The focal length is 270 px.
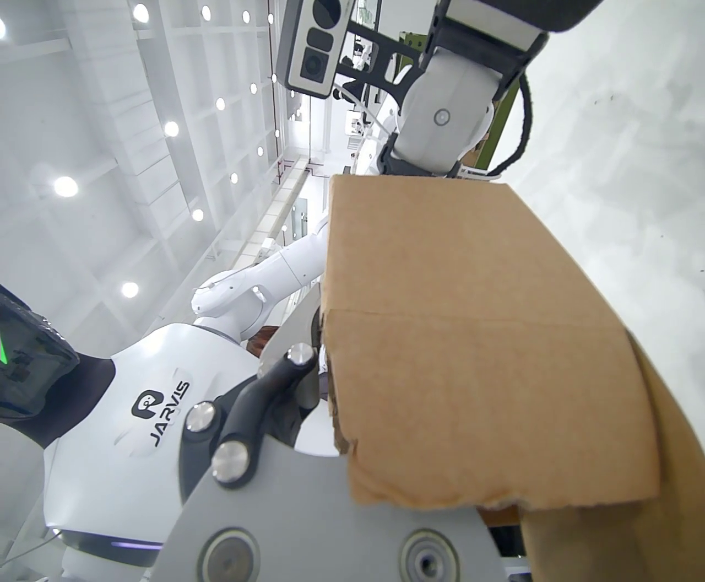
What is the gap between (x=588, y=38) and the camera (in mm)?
255

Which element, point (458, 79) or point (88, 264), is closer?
point (458, 79)

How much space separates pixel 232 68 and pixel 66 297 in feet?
17.237

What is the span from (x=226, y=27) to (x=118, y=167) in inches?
143.31

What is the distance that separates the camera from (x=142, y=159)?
3993 millimetres

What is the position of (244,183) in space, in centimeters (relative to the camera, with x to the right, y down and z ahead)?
(-239.7, -226.3, 629.5)

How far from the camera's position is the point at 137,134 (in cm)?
386.2

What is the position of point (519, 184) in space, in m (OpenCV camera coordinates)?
(0.272, -0.143, 0.387)

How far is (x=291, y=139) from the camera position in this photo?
7.023 m

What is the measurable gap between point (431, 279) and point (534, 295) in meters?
0.028

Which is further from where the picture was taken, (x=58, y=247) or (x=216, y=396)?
(x=58, y=247)

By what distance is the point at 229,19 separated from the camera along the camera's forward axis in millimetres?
4934

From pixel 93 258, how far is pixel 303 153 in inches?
208.89

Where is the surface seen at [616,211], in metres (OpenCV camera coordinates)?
(0.263, -0.062, 0.228)

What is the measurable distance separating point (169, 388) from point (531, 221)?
382 millimetres

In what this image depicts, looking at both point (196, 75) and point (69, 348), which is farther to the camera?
point (196, 75)

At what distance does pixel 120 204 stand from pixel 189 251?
143.6 cm

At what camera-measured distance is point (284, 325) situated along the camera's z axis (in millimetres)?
98

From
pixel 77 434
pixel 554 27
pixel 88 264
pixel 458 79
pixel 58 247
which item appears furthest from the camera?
pixel 88 264

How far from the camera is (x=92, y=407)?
29.3 cm

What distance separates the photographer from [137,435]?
0.880 feet

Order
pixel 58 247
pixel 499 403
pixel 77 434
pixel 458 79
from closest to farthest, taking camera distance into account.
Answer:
pixel 499 403 < pixel 458 79 < pixel 77 434 < pixel 58 247

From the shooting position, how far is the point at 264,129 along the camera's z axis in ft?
21.426
